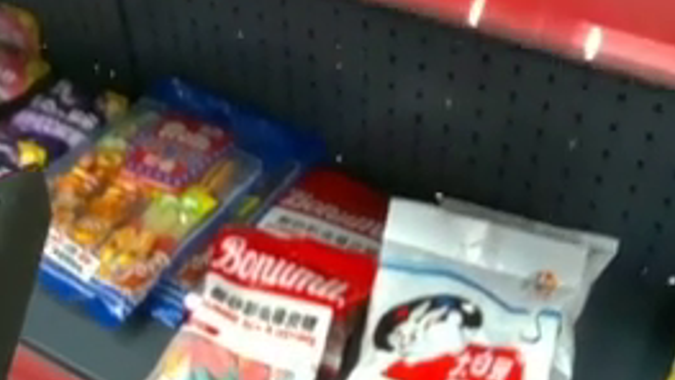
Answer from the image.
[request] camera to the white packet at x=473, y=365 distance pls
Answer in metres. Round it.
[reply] 0.55 metres
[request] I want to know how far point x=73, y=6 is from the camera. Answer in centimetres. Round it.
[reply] 82 centimetres
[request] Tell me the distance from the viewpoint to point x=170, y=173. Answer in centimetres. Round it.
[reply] 70 centimetres
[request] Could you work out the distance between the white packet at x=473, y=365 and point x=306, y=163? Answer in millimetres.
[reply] 265 millimetres
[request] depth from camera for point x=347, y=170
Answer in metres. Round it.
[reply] 0.76 metres
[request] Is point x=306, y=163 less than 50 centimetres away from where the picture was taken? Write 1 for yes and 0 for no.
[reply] 0
